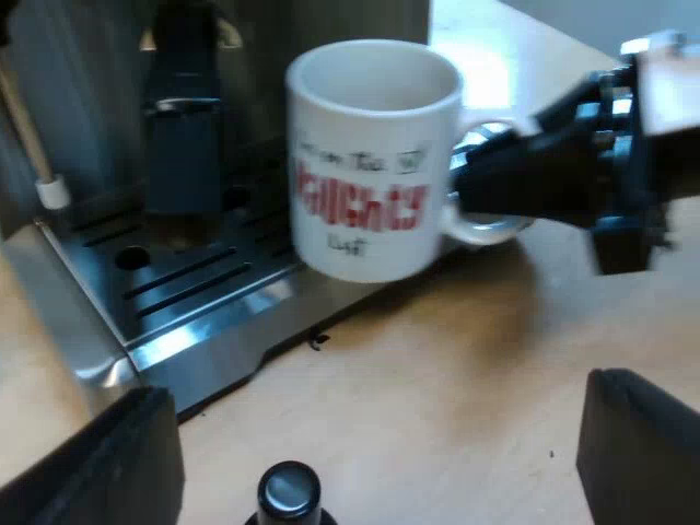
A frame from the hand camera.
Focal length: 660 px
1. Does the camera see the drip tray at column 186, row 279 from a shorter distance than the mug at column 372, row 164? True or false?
false
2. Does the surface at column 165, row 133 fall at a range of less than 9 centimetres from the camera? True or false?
false
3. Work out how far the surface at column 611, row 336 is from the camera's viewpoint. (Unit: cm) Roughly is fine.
42
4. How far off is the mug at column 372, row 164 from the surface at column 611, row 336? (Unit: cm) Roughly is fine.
22
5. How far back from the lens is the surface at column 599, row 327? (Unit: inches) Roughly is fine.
17
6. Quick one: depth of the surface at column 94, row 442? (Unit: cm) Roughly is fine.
9
